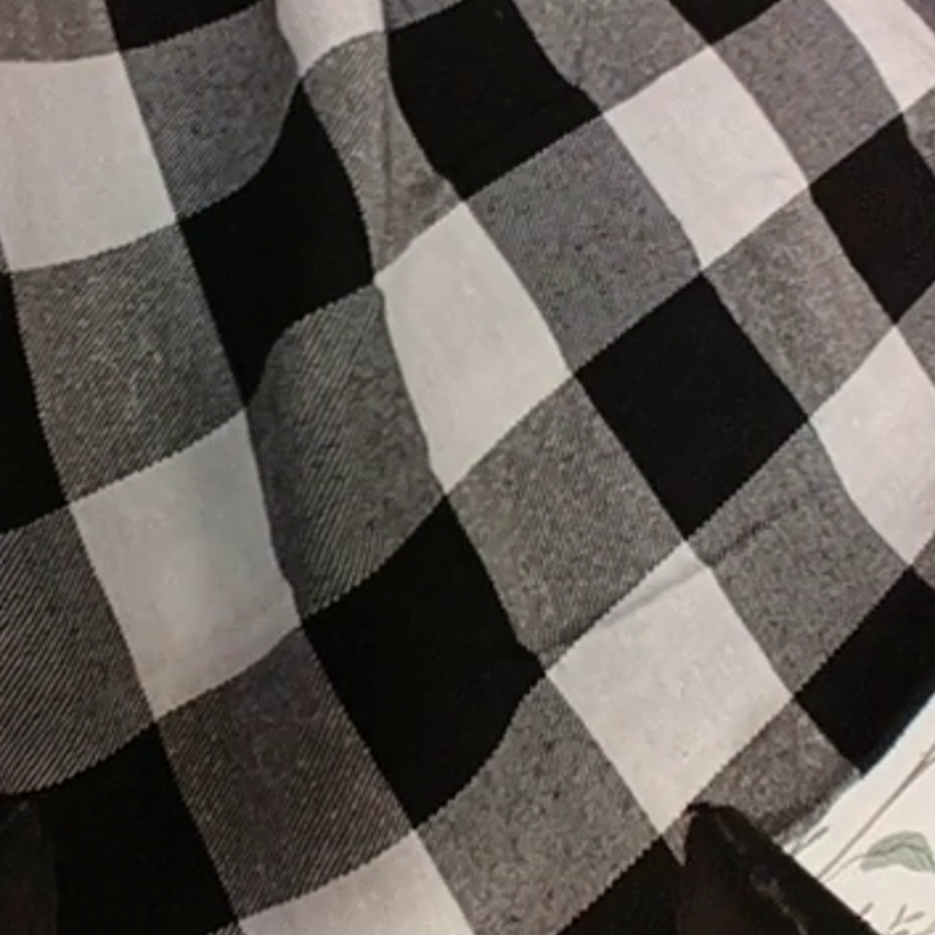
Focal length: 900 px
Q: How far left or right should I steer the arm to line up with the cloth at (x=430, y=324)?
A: right: 11 millimeters
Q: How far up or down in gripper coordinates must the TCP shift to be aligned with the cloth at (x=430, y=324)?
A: up: 29 millimeters
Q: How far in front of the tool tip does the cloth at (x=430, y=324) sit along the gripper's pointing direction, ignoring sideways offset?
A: around 95 millimeters
